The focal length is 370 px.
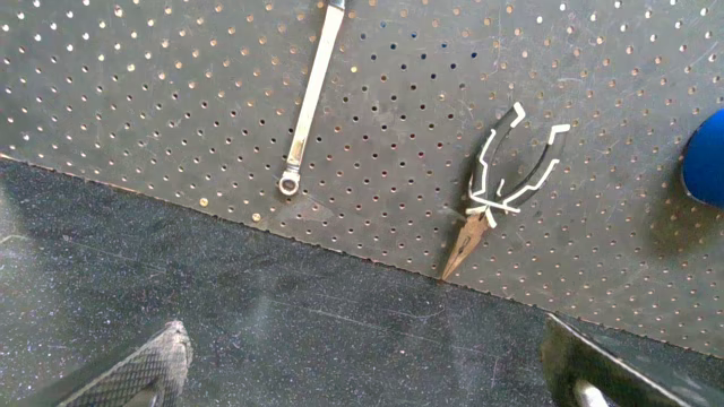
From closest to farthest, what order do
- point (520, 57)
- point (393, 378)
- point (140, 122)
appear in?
1. point (393, 378)
2. point (520, 57)
3. point (140, 122)

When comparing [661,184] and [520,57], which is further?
[661,184]

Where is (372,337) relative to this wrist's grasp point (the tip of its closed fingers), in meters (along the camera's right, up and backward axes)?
(0.014, -0.071, -0.196)

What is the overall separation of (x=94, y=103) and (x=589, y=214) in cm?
47.3

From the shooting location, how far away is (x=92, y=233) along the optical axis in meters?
0.300

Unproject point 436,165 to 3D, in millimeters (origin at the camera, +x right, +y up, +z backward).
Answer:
(74, 36, -334)

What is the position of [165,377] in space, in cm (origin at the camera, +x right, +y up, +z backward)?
(-4.6, -4.2, -8.9)

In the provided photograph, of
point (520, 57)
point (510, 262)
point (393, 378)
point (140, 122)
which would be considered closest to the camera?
point (393, 378)

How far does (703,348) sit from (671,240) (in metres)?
0.153

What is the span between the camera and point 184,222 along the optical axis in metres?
0.343

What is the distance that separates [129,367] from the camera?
77 millimetres

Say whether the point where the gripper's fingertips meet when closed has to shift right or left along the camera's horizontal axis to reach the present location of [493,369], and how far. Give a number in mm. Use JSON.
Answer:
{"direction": "right", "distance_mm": 115}

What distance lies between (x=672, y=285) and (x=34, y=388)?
0.536 meters

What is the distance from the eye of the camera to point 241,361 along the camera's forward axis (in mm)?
245

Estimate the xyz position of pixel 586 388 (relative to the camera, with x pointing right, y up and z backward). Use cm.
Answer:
(4.6, -3.7, -7.2)

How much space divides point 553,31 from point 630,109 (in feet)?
0.320

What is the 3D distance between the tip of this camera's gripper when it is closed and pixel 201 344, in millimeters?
192

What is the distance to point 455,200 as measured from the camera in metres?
0.346

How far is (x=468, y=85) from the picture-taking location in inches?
12.10

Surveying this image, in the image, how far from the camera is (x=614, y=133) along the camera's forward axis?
318 mm

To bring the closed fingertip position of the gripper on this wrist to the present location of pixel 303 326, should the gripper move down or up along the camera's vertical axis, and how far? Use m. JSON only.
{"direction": "down", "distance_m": 0.058}

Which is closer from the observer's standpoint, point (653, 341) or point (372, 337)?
point (372, 337)

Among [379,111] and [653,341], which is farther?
[653,341]

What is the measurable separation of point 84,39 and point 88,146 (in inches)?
3.74

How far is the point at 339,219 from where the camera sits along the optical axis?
35.9 centimetres

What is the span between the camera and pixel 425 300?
35.0cm

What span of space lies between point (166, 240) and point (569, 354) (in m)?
0.319
